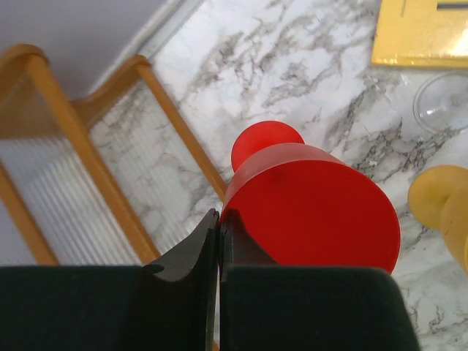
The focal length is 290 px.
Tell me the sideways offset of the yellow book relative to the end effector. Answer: right: 20.3 cm
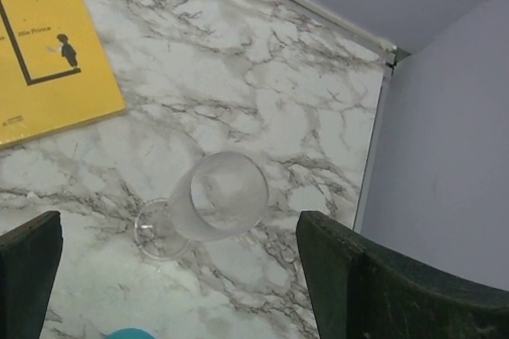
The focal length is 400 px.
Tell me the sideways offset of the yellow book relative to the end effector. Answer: left: 17.2 cm
